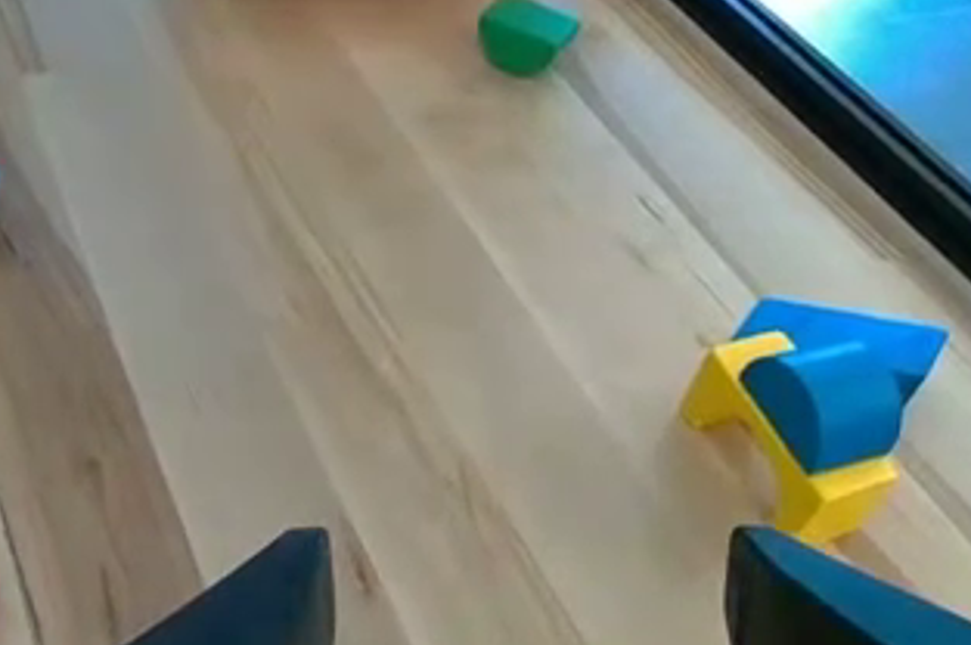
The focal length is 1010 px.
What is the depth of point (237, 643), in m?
0.078
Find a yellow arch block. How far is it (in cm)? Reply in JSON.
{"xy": [832, 500], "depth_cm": 28.2}
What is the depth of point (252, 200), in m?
0.367
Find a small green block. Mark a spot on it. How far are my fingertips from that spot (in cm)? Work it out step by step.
Where the fingertips would meet: at (546, 568), depth ≈ 10.9 cm
Small green block: at (528, 32), depth ≈ 43.2 cm
Ahead = object depth − fingertip depth = 43.2 − 10.9 = 32.3 cm
Right of the fingertips ≈ 2.4 cm
Down from the fingertips ≈ -17.4 cm
Total distance = √(ahead² + right² + down²) = √(32.3² + 2.4² + (-17.4)²) = 36.8 cm
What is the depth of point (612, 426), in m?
0.323
